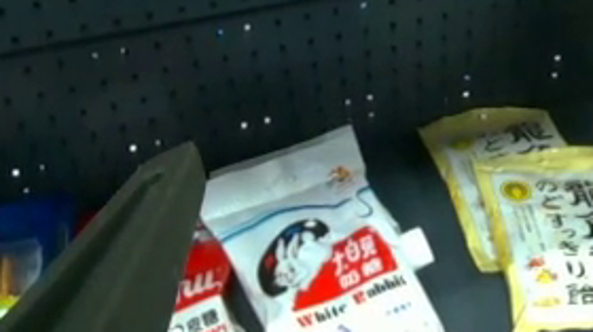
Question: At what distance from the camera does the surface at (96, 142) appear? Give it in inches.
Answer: 25.3 inches

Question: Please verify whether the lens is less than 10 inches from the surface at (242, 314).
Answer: no

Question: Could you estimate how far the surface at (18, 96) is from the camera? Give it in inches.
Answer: 23.8 inches

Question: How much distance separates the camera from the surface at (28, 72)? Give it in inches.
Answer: 23.4 inches

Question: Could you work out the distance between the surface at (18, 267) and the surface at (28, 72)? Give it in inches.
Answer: 6.0 inches

